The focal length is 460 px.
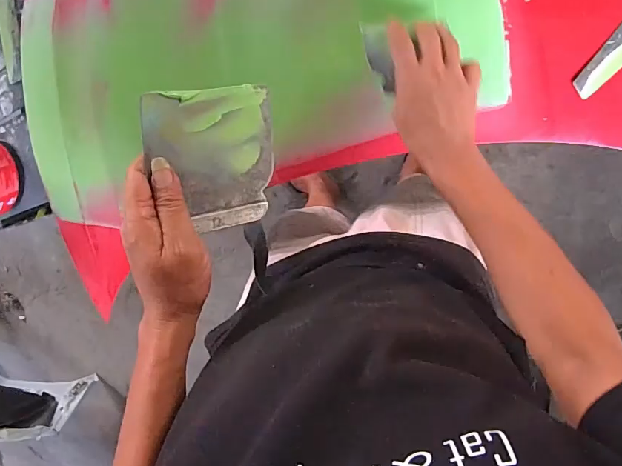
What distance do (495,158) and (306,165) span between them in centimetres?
95.0

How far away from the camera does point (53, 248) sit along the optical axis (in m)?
1.743

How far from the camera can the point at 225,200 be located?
1.267 ft

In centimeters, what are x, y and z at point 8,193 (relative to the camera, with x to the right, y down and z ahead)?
(-59.2, -8.7, 75.0)

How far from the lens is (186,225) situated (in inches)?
13.55

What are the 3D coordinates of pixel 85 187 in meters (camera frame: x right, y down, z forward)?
(-0.378, -0.081, 0.697)

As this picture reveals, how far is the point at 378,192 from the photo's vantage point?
1.420 m

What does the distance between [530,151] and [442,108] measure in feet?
3.421

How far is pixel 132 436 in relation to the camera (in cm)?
34.1

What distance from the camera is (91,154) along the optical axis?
67.1cm

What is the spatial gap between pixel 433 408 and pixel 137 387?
244mm

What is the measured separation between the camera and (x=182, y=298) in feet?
1.133

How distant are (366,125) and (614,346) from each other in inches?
15.28

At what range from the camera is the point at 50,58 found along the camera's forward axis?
0.613 meters

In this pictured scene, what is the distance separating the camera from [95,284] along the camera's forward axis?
2.716 ft

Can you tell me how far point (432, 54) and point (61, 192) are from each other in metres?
0.650

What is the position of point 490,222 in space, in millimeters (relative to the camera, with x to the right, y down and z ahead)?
(169, -11, 409)
